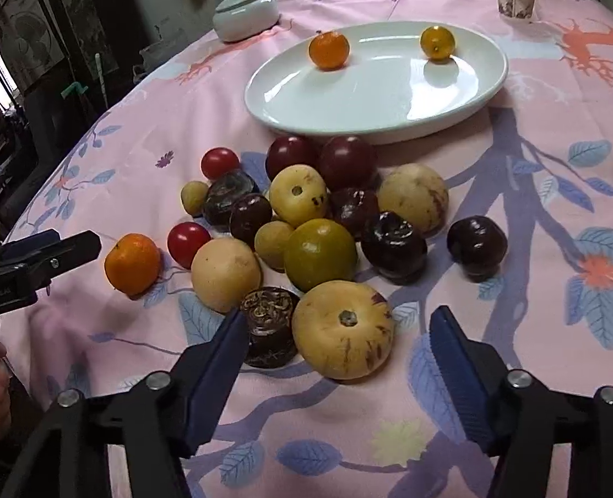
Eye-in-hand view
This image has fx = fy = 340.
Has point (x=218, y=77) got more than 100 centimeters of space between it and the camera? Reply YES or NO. NO
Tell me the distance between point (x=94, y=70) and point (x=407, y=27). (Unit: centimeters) 185.4 centimeters
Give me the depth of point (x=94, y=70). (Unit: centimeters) 142.5 centimeters
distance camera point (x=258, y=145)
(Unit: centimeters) 30.5 centimeters
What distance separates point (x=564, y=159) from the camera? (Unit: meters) 0.185 meters
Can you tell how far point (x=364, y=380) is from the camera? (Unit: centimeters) 15.2 centimeters
